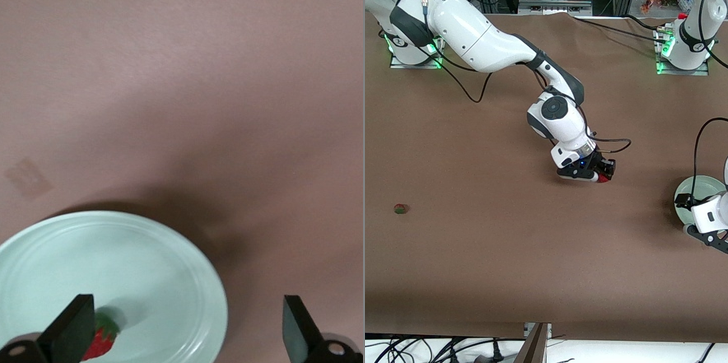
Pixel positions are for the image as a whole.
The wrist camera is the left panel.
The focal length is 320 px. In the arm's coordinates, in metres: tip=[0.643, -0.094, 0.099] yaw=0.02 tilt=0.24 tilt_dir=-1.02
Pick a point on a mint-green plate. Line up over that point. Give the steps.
Mint-green plate: pixel (149, 252)
Spot straight below the gripper: (181, 219)
Error right in the picture ≈ -0.028 m
Error up in the picture ≈ -0.023 m
Picture right, in the arm's axes = (cos(yaw), sin(yaw)) = (cos(0.02), sin(0.02)) = (1.000, 0.020)
Picture up, in the arm's axes = (-sin(yaw), cos(yaw)) = (-0.020, 1.000)
Move = error right × picture right + error up × picture up = -0.028 × (1.000, 0.020) + (-0.023) × (-0.020, 1.000) = (-0.028, -0.024) m
Target = tip + move = (0.643, -0.094) + (-0.028, -0.024) = (0.615, -0.118) m
Distance to move = √((-0.028)² + (-0.024)²) = 0.037 m
Lined up to begin with (within 0.02 m)? 0.037 ≥ 0.02, so no
